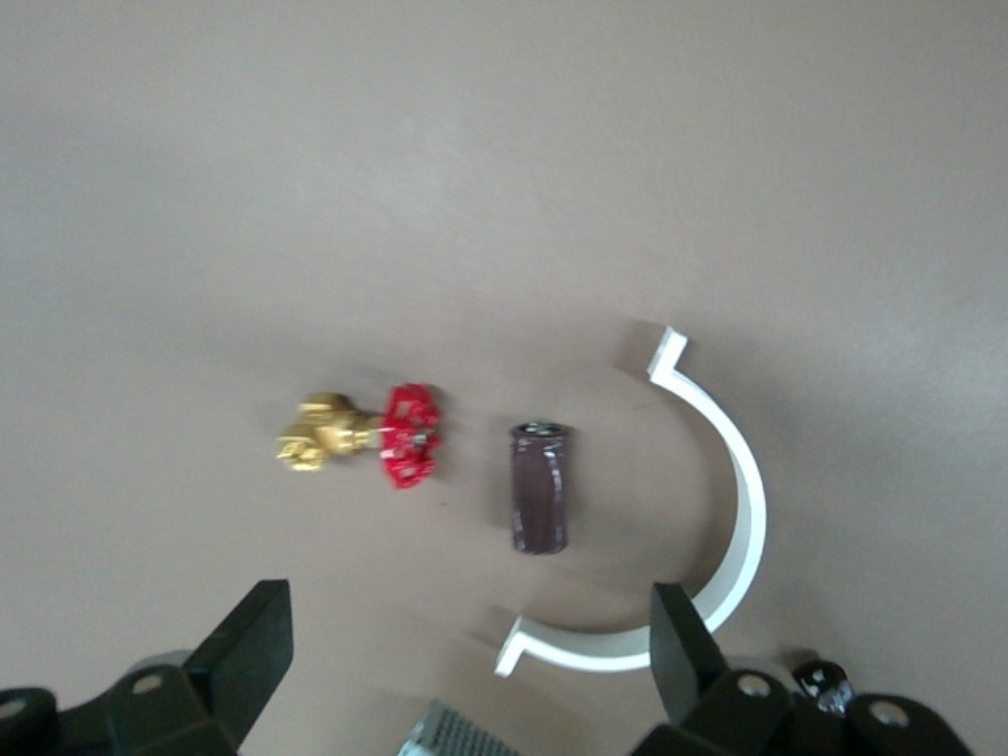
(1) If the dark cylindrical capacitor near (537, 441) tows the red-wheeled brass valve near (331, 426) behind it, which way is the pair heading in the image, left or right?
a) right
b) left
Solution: a
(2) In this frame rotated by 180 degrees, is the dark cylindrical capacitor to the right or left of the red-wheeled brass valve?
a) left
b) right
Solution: a
